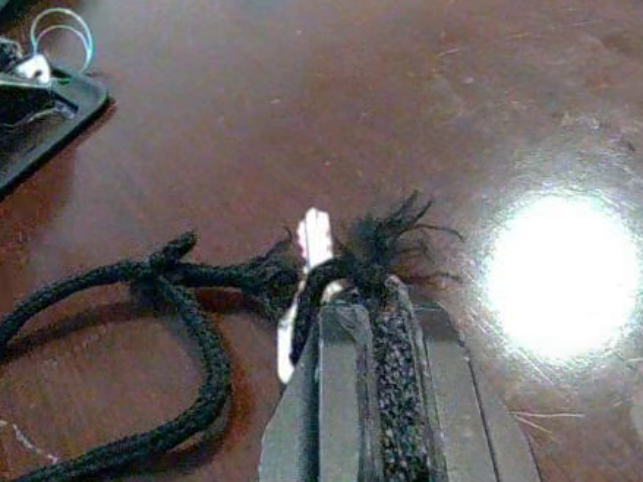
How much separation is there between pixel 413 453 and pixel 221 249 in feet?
0.32

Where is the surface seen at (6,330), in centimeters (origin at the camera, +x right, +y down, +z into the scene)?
(-8.2, 2.3, 15.4)

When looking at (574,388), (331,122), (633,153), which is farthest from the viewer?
(331,122)

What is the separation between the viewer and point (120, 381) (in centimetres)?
14.1

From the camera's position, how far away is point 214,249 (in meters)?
0.16

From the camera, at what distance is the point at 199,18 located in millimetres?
233

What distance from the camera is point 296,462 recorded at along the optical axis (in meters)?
0.07

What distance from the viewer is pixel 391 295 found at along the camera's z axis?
102 millimetres

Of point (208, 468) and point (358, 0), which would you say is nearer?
point (208, 468)

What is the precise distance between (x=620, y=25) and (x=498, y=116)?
4.7 cm

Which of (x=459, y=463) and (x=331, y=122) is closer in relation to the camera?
(x=459, y=463)

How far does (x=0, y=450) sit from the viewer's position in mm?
139

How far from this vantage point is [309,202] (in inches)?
6.21

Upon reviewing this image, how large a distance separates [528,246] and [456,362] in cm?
6.0

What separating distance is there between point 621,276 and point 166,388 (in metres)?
0.10

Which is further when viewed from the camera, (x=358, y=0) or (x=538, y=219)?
(x=358, y=0)

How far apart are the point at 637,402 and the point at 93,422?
0.12 meters

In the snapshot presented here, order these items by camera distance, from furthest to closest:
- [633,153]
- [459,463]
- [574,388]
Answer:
[633,153] → [574,388] → [459,463]

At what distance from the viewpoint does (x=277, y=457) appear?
70mm

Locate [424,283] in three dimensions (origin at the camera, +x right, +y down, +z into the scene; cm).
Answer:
(2.3, 1.0, 13.4)

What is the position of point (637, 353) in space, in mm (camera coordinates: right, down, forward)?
(60, 21, 113)

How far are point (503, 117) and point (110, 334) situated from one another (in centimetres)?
11.7

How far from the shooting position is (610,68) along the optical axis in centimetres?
15.9
